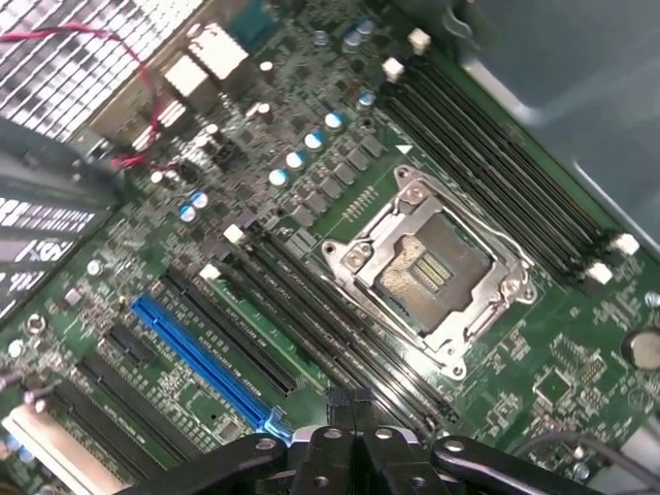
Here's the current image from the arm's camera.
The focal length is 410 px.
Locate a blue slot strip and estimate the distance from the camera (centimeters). 201,356, 20.6cm
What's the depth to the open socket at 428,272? 21.7cm
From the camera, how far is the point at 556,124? 20.3cm
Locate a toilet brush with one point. not in this picture
